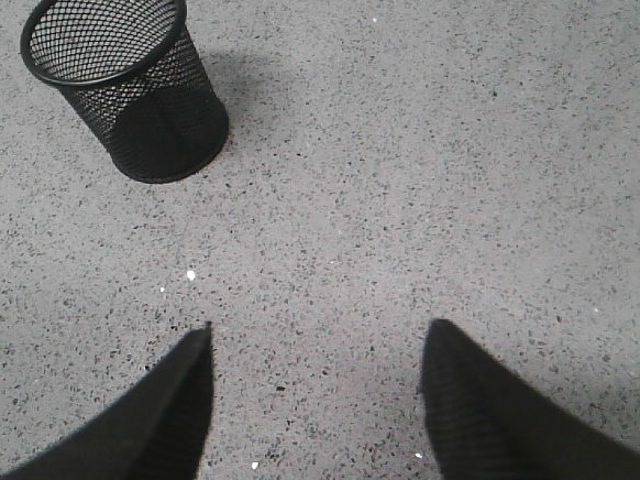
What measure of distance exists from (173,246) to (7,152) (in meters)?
0.152

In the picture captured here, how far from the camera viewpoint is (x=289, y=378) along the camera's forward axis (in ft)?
0.921

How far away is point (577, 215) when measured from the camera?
302 mm

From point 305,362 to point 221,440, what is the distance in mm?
55

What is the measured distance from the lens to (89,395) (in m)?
0.289

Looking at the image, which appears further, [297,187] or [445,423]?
[297,187]

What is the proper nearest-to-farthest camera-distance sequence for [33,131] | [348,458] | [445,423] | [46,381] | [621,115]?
[445,423]
[348,458]
[46,381]
[621,115]
[33,131]

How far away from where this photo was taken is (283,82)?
0.376 metres

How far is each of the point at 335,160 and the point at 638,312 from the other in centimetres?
18.5

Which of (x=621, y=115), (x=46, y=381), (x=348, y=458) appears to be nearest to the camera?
(x=348, y=458)

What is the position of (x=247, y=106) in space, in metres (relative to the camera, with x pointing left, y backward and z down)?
(0.050, -0.369, -0.092)

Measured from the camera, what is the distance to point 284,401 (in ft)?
0.905

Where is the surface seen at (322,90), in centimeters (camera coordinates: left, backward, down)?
(-0.2, -36.7, -10.3)

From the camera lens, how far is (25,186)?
1.179 feet

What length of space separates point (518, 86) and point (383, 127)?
92mm

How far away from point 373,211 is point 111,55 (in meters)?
0.193

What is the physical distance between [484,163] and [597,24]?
138mm

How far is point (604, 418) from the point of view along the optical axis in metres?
0.255

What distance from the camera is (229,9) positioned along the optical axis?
0.416m

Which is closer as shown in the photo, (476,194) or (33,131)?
(476,194)

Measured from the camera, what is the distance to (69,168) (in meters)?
0.362

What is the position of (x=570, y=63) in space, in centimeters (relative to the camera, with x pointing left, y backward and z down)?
(-16.3, -35.1, -11.5)

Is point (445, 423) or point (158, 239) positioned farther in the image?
point (158, 239)
